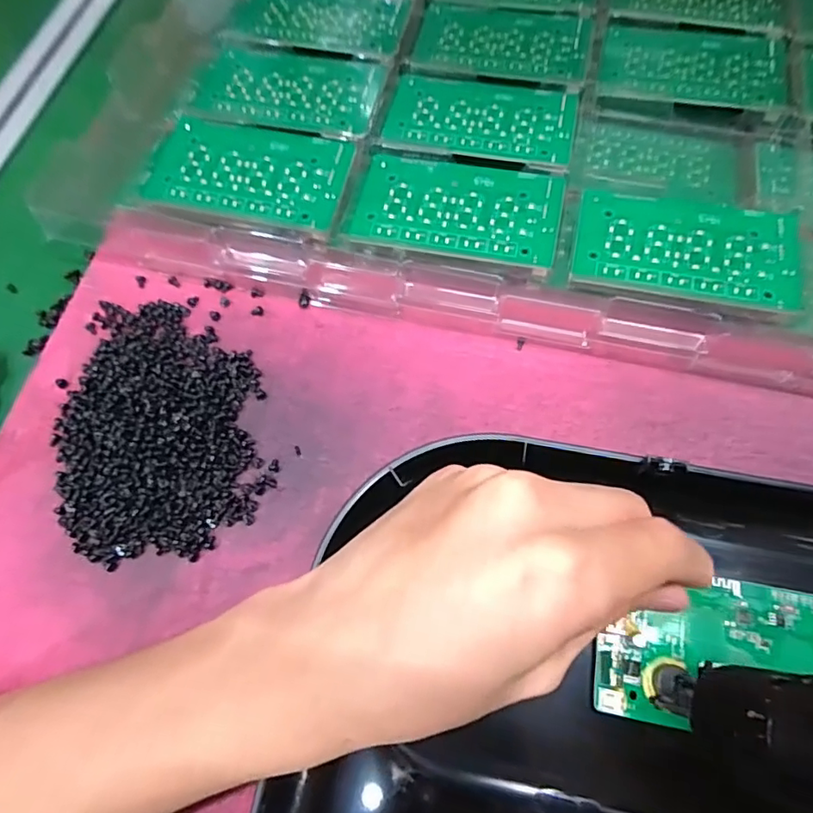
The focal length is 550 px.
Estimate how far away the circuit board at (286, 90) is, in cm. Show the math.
Edges: (197, 80), (374, 101)
True size ≈ 10.7 cm
Apparent size = √((374 − 197)² + (101 − 80)²) = 178 px
Distance = focal length × true size / apparent size = 550 × 10.7 / 178 = 33.1 cm
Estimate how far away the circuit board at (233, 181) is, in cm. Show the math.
Edges: (152, 157), (343, 189)
True size ≈ 10.7 cm
Apparent size = √((343 − 152)² + (189 − 157)²) = 194 px
Distance = focal length × true size / apparent size = 550 × 10.7 / 194 = 30.3 cm
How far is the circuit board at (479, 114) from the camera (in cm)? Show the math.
Edges: (388, 109), (575, 130)
True size ≈ 10.9 cm
Apparent size = √((575 − 388)² + (130 − 109)²) = 188 px
Distance = focal length × true size / apparent size = 550 × 10.9 / 188 = 31.9 cm
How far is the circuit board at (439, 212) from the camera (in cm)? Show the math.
Edges: (357, 197), (560, 224)
True size ≈ 10.9 cm
Apparent size = √((560 − 357)² + (224 − 197)²) = 205 px
Distance = focal length × true size / apparent size = 550 × 10.9 / 205 = 29.2 cm
